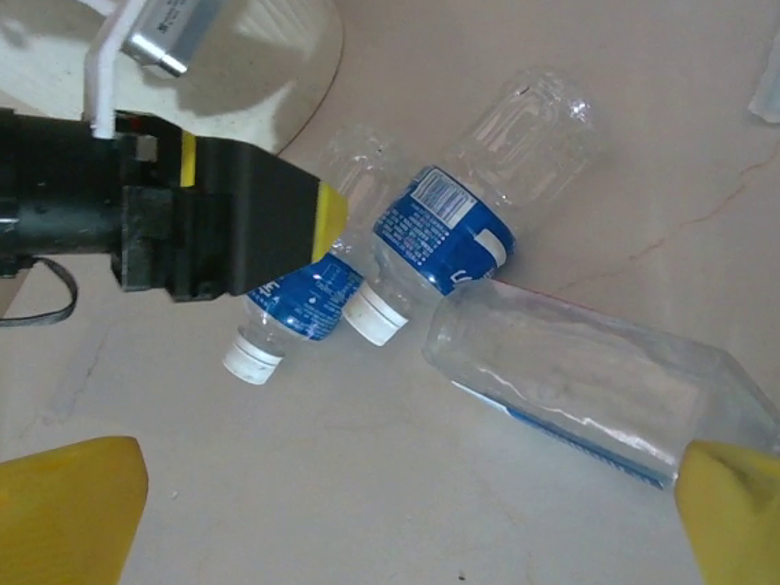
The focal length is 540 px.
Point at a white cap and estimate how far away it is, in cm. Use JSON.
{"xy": [368, 313], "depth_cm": 27.3}
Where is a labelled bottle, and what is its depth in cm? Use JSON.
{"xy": [294, 308], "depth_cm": 29.6}
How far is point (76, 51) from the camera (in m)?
0.318
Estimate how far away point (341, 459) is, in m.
0.300
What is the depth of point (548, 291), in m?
0.278
